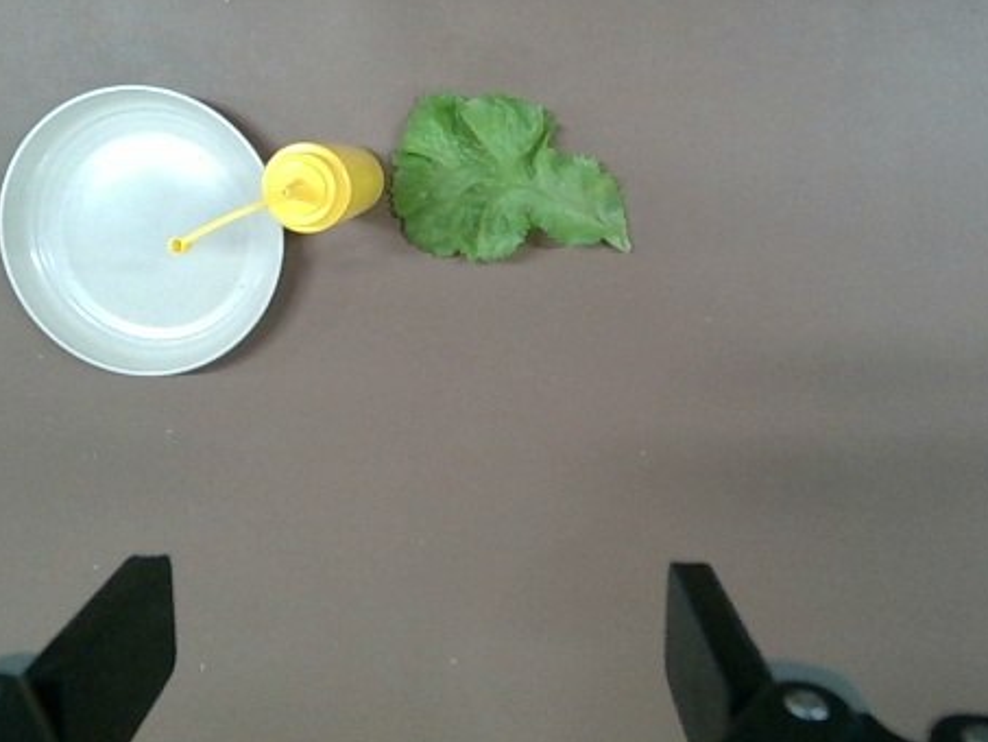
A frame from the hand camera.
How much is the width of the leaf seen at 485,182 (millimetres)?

The leaf seen at 485,182: about 103mm.

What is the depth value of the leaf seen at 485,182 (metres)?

I'd say 0.571m.

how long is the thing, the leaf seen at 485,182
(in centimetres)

Best guess, 14.6cm.

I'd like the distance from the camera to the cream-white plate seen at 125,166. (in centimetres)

Maybe 58.5cm.

